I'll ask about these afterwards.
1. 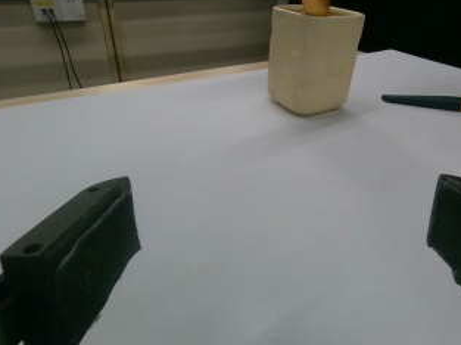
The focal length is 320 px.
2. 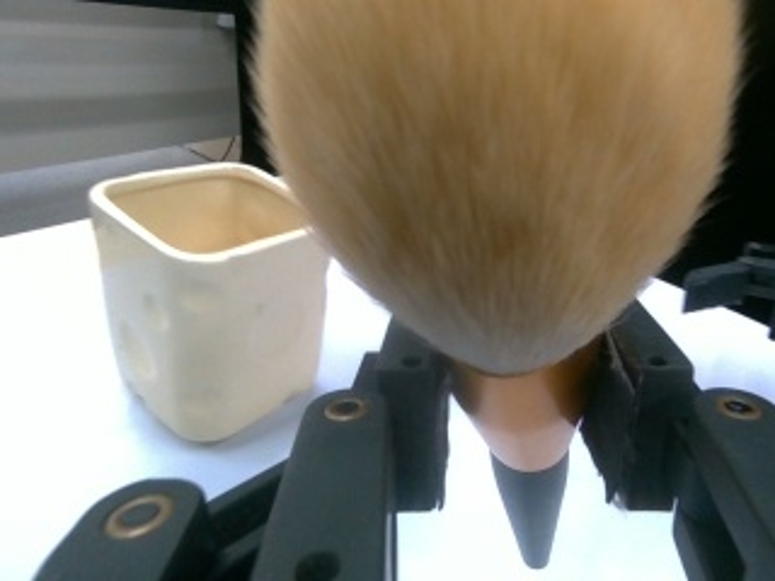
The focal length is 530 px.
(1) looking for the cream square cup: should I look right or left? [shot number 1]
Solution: Right.
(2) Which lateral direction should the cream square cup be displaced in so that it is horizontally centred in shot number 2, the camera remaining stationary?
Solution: Right.
